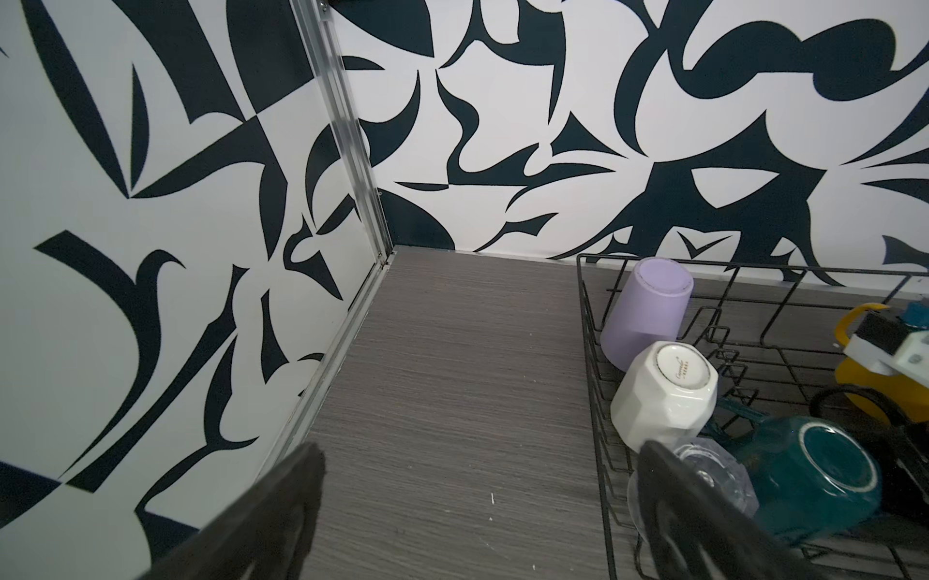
Input: For pointing straight at the glossy teal ceramic mug, is the needed shift up or down in the camera frame?
Output: Go down to aim at the glossy teal ceramic mug.
Input: how far left or right do the fingers have to go to be in line with the glossy teal ceramic mug
Use inches. Roughly is fine.
Output: Roughly 10 inches right for the glossy teal ceramic mug.
Input: What's the approach distance from the fingertips to the glossy teal ceramic mug in inches? Roughly is fine.
Output: Something like 3 inches.
